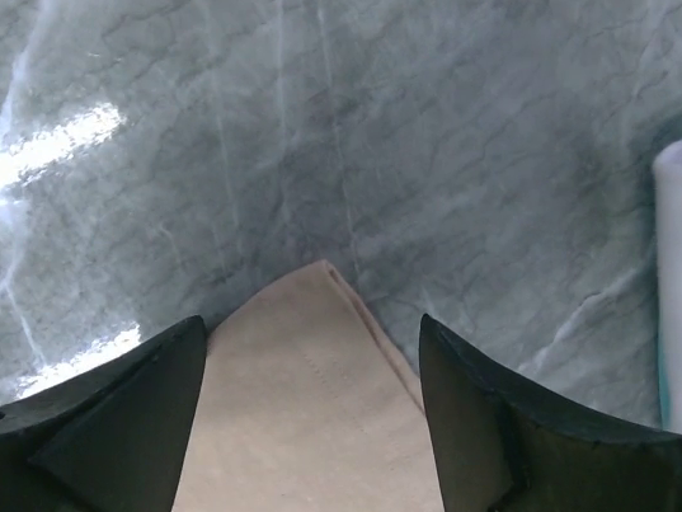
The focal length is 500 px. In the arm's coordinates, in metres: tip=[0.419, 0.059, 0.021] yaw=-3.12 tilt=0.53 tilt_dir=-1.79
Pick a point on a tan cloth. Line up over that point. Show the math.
Tan cloth: at (310, 471)
Spot straight below the gripper: (307, 318)
Offset right in the picture ≈ 0.001 m
Offset up in the picture ≈ -0.062 m
Picture right, in the arm's axes = (cos(yaw), sin(yaw)) = (cos(-3.12), sin(-3.12)) = (-1.000, -0.022)
Picture up, in the arm's axes = (-sin(yaw), cos(yaw)) = (0.022, -1.000)
Move = offset right × picture right + offset up × picture up = 0.001 × (-1.000, -0.022) + (-0.062) × (0.022, -1.000) = (-0.002, 0.062) m
Goal = tip + move = (0.419, 0.059) + (-0.002, 0.062) = (0.417, 0.121) m
Length of the move = √((-0.002)² + 0.062²) = 0.062 m
Lined up to begin with (within 0.02 m)? 0.062 ≥ 0.02, so no
